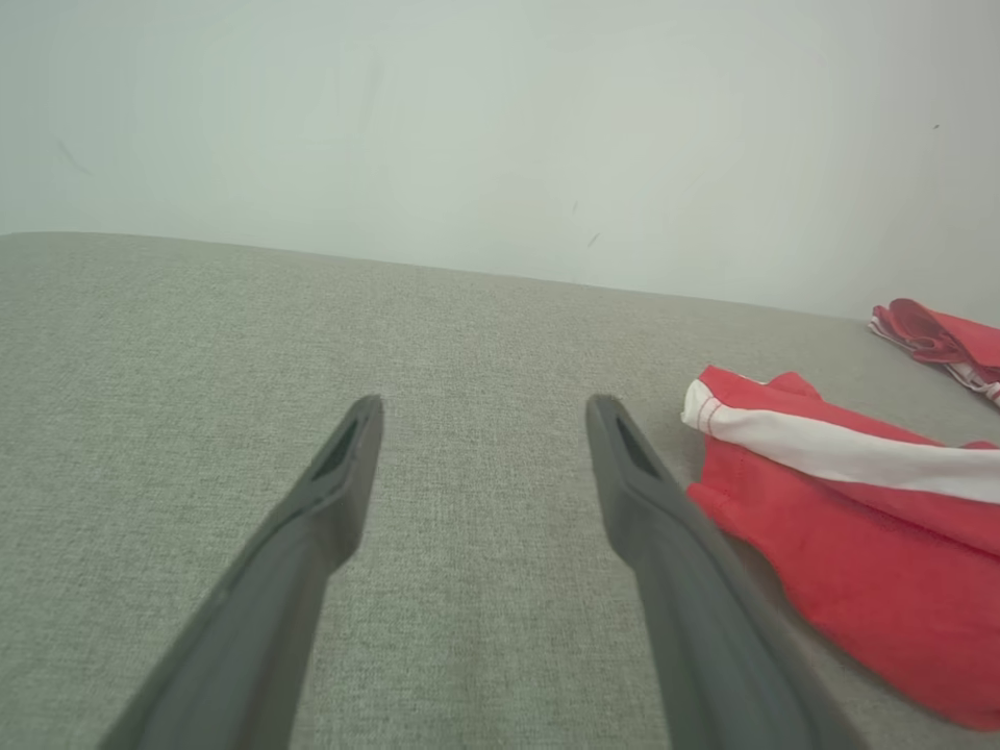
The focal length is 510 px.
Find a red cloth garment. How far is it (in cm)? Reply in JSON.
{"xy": [952, 553], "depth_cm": 19.4}
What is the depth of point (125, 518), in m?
0.193
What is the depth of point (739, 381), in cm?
26.2
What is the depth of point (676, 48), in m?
0.520
